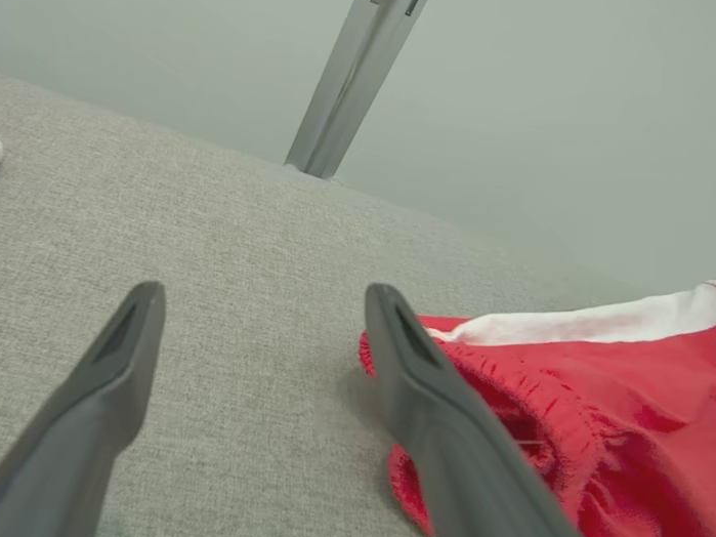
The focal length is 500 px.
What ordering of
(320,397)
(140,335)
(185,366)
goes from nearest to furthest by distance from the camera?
(140,335) < (185,366) < (320,397)

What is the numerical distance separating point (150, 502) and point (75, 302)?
0.289 ft

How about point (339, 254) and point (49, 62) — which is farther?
point (49, 62)

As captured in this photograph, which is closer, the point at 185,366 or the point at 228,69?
the point at 185,366

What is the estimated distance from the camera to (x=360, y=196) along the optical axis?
1.375 feet

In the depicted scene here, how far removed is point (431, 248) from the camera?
385 millimetres

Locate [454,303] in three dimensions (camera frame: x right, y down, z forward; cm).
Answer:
(5.8, 2.2, 32.7)

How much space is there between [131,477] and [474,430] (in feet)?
0.415

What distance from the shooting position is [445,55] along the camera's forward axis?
656 mm

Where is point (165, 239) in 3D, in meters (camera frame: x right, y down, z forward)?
(-0.098, -0.015, 0.244)

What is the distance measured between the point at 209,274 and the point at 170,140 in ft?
0.489

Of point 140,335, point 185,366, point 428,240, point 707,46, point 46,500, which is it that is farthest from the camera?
point 707,46

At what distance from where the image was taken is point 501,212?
828 mm

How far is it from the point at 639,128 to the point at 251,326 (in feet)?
2.401

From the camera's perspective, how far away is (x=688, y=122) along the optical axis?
30.93 inches

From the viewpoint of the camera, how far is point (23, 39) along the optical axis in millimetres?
521

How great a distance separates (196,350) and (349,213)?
0.197 metres

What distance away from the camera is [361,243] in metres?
0.337

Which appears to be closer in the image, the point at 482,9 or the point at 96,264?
the point at 96,264

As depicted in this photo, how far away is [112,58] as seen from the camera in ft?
1.837

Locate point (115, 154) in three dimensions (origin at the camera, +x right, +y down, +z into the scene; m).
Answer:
(-0.149, -0.072, 0.287)

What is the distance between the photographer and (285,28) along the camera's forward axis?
0.588m

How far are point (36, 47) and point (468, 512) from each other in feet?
2.219
